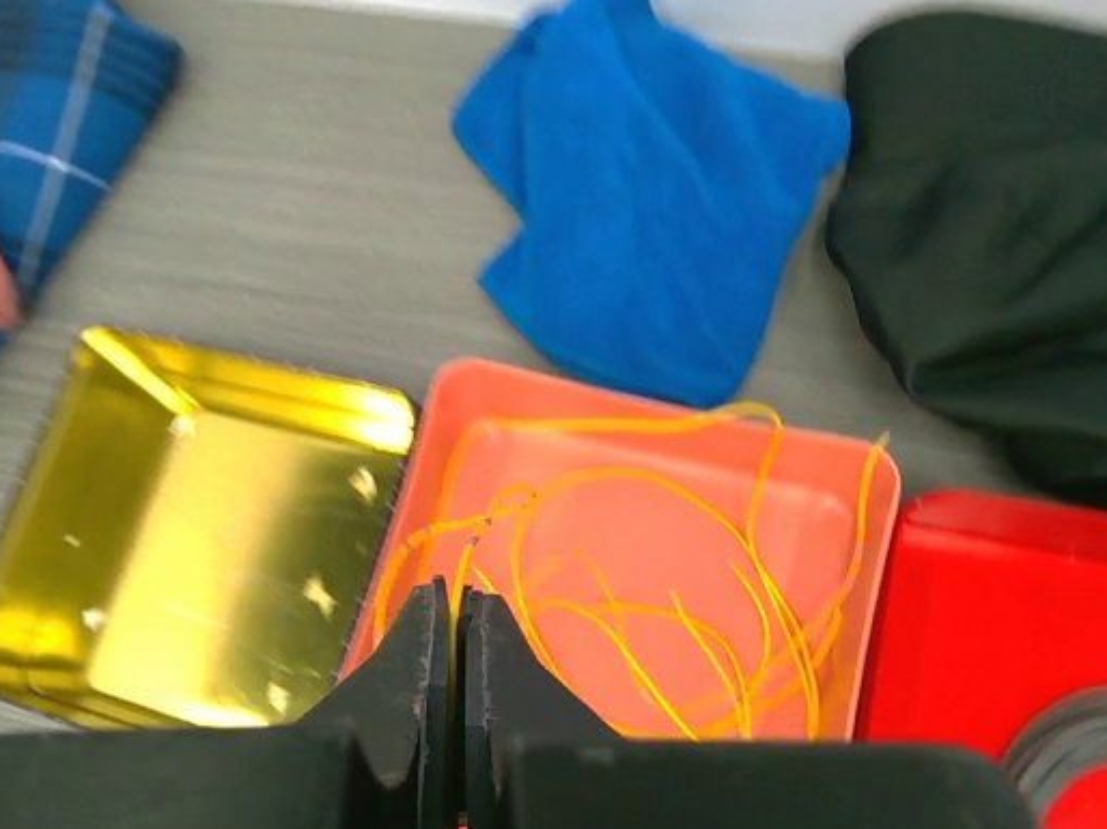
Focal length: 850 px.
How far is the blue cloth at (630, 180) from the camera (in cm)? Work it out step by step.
True span ≈ 16.3 cm
Opposite edges: (544, 354), (699, 44)
Span in the image = √((699 − 544)² + (354 − 44)²) = 347 px
Distance from the camera = focal length × true span ÷ span in the image = 850 × 16.3 ÷ 347 = 39.9 cm
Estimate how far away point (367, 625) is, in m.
0.330
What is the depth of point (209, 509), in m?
0.409
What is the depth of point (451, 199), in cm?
43.7
